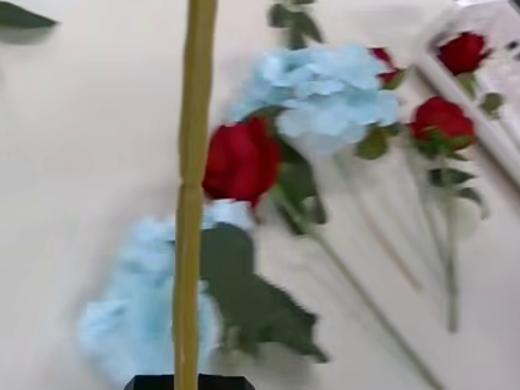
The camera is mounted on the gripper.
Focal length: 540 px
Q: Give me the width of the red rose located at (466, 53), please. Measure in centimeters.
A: 7.4
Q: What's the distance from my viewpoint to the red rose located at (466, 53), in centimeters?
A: 83.1
